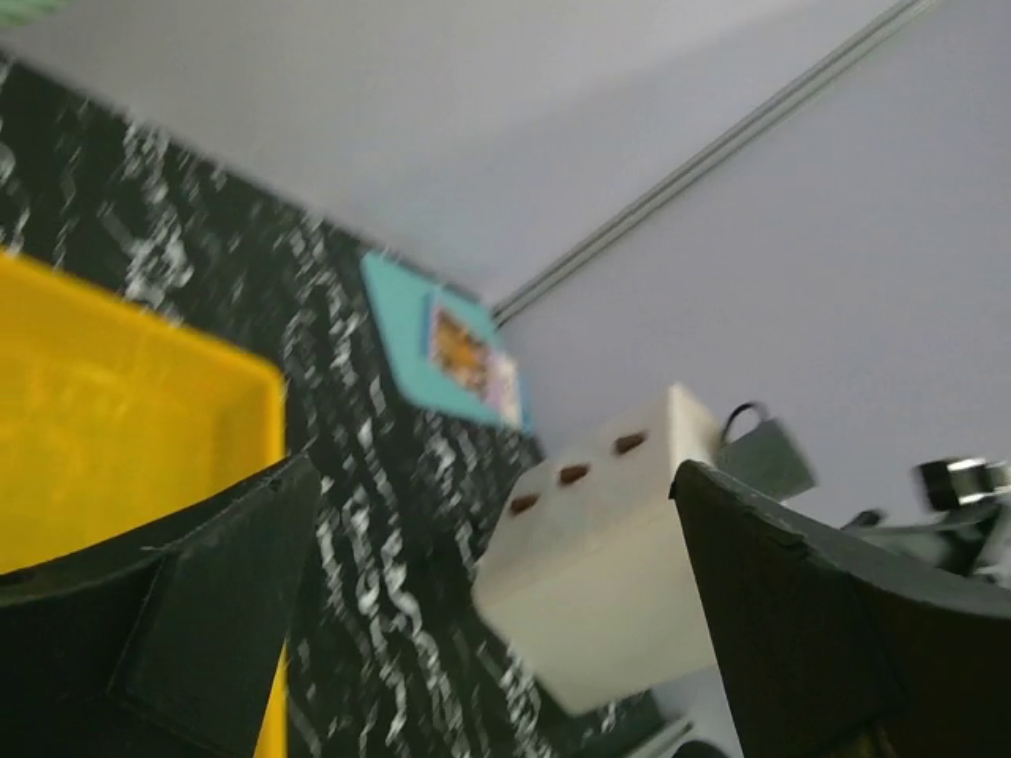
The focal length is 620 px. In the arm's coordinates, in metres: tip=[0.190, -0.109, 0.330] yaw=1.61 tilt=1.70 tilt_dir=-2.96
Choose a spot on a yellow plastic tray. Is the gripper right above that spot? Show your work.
Yellow plastic tray: at (135, 414)
Spot straight below the gripper: below the picture
Offset right in the picture ~ -0.039 m
Offset up in the picture ~ 0.234 m
Picture right, in the arm's axes = (cos(yaw), sin(yaw)) = (cos(1.61), sin(1.61)) = (-0.039, 0.999)
Picture up, in the arm's axes = (-sin(yaw), cos(yaw)) = (-0.999, -0.039)
Move = offset right * picture right + offset up * picture up = -0.039 * (-0.039, 0.999) + 0.234 * (-0.999, -0.039) = (-0.232, -0.048) m
New position = tip + move = (0.190, -0.109) + (-0.232, -0.048) = (-0.042, -0.157) m
Length of the move = sqrt((-0.232)**2 + (-0.048)**2) = 0.237 m
Lined up (within 0.02 m)? 0.237 >= 0.02, so no
